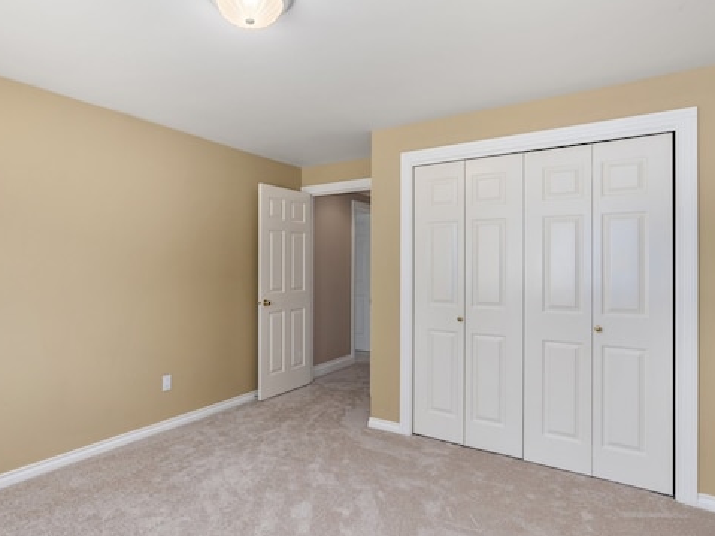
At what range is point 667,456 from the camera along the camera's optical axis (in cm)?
260

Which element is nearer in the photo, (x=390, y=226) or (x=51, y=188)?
(x=51, y=188)

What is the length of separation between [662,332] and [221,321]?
3.15 m

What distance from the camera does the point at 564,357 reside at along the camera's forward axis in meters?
2.88

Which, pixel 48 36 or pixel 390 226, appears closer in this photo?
pixel 48 36

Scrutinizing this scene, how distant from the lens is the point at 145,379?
315cm

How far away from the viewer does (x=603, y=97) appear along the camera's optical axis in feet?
9.06

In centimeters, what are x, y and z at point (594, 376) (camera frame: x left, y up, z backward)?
(-141, -65, -279)

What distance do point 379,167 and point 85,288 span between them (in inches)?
90.5

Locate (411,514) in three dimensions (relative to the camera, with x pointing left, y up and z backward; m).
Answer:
(-0.26, -1.25, -2.28)

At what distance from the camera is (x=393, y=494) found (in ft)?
8.08

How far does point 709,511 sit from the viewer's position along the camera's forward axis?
2474mm

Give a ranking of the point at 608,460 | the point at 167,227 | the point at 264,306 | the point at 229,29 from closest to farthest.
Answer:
the point at 229,29
the point at 608,460
the point at 167,227
the point at 264,306

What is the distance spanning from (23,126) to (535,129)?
317cm

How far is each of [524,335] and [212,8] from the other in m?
2.59

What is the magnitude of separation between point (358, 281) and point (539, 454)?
376 centimetres

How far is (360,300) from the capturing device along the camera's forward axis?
638 cm

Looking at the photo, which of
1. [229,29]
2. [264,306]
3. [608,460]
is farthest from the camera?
[264,306]

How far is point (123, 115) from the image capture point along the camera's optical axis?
9.77ft

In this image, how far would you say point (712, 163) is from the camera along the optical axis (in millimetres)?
2498

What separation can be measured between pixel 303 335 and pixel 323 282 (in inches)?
36.1

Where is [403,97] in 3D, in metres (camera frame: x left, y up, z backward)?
(-0.28, 1.08, -2.81)
